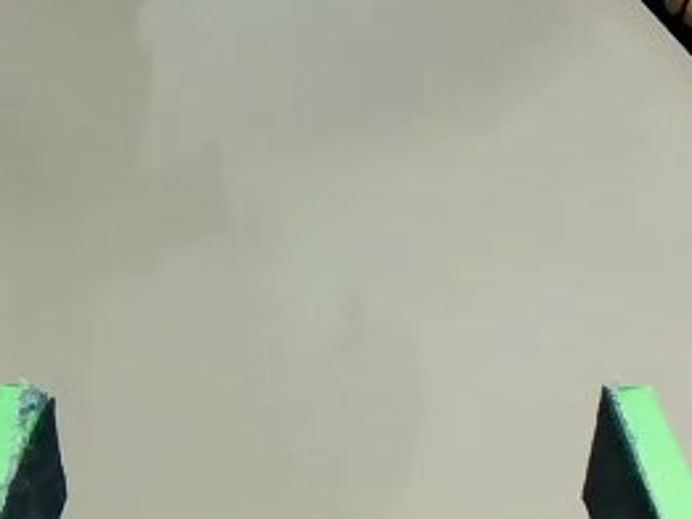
* **depth to point (385, 303) (meters):** 0.43
* **point (120, 459) to point (385, 303) straight line (meters):** 0.14
* **point (338, 387) depth estimate (meters):** 0.40
* **nearest to cam (point (452, 379)|point (666, 221)):** point (452, 379)
* **camera range to point (131, 80) (meters):** 0.47
* **estimated depth of point (120, 459) (meters):** 0.36
* **distance camera to point (383, 247) (meters):** 0.45
